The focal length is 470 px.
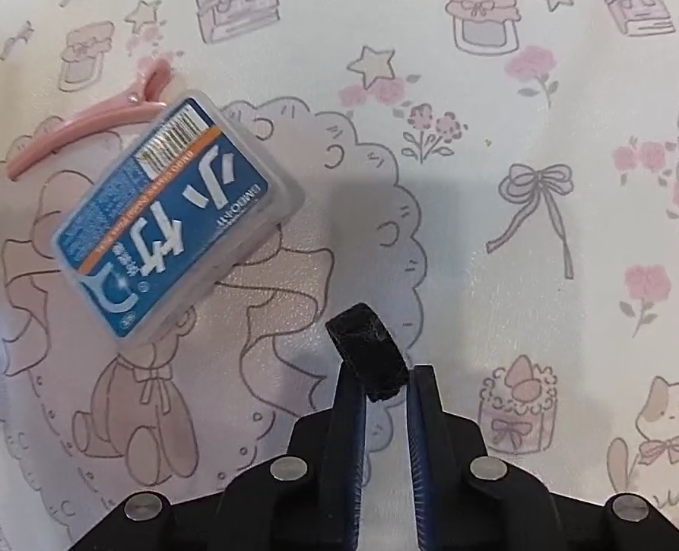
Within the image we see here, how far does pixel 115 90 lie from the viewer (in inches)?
7.14

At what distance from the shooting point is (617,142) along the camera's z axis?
158 mm

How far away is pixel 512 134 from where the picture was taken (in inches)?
6.40

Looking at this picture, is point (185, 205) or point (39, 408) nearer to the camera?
point (185, 205)

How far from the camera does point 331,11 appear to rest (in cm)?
17.2

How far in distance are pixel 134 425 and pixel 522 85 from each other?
0.21m

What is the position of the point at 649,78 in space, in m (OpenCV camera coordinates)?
(0.132, -0.085, 0.157)

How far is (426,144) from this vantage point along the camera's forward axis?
0.17 metres

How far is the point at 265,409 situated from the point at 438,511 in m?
0.11

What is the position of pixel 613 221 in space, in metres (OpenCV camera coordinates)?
(0.105, -0.020, 0.158)

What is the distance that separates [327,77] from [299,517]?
0.15m

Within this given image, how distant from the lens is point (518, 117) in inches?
6.40

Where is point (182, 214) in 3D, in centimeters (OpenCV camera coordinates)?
(-5.0, -1.9, 14.4)

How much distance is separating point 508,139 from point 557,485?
0.14 meters

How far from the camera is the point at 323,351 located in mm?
168

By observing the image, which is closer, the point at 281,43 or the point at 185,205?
the point at 185,205

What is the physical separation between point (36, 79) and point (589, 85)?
0.26 metres

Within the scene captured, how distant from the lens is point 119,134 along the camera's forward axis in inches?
7.08

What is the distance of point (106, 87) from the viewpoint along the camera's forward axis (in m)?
0.18

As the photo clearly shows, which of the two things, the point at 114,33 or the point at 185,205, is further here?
the point at 114,33

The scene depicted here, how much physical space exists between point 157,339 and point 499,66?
0.565ft
